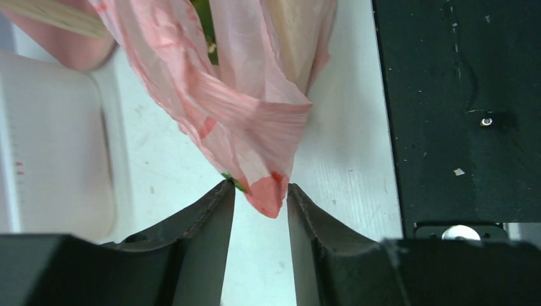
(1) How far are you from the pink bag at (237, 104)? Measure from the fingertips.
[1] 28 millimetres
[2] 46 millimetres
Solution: [2]
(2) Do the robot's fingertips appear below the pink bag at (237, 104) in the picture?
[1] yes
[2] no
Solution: [1]
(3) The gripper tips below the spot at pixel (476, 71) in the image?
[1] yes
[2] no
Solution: [1]
